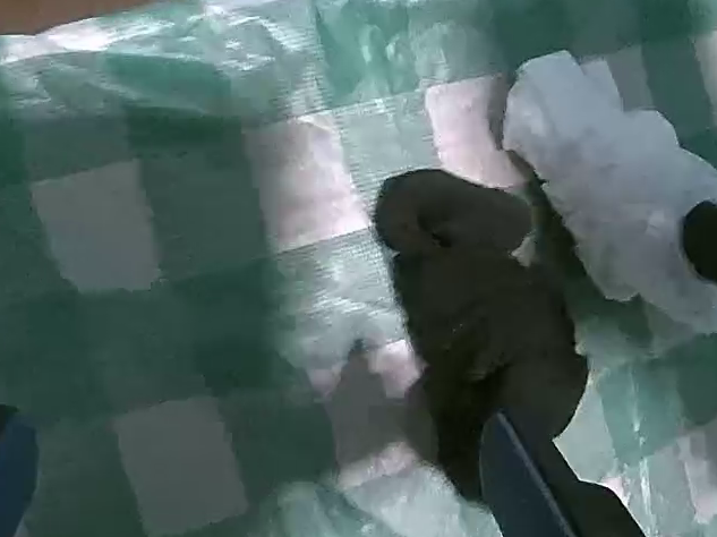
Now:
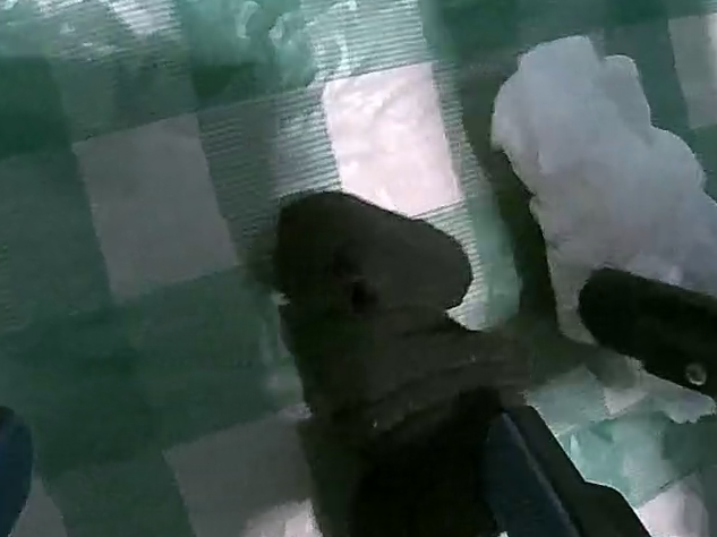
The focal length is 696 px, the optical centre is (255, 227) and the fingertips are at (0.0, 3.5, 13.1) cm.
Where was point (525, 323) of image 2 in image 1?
[564, 280]
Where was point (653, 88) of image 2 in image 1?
[669, 93]
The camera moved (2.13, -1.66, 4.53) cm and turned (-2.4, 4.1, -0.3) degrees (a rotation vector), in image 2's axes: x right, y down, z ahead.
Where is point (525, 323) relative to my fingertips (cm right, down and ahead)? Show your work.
Match in image 1: (564, 280)
Lens distortion: noticeable, but triangulation still works here
Without the rotation = (564, 280) rotated by (2.4, -4.1, 0.3) degrees = (505, 251)
Shift in y = 251 - 323 = -72 px
Pixels from centre = 251 - 227 = 24 px
Depth = (focal length × move down - pixels from centre × move ahead) / shift = (696 × (-1.66) - 24 × 4.53) / (-72) = (-1155.36 - 108.72) / (-72) = -1264.08 / (-72) = 17.6 cm
Right of the camera ≈ 7.3 cm
Down from the camera ≈ 2.6 cm
From the fingertips = (right, down, depth) - fingertips = (7.3, 2.6, 17.6) - (0.0, 3.5, 13.1) = (7.3, -0.9, 4.5) cm
Between the fingers? no
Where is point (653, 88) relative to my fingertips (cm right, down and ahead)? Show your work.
Match in image 1: (669, 93)
Lens distortion: too large to triangulate
Depth ≈ 18.2 cm
Right of the camera ≈ 12.0 cm
Down from the camera ≈ -4.2 cm
From the fingertips = (right, down, depth) - fingertips = (12.0, -4.2, 18.2) - (0.0, 3.5, 13.1) = (12.0, -7.7, 5.1) cm
Between the fingers? no
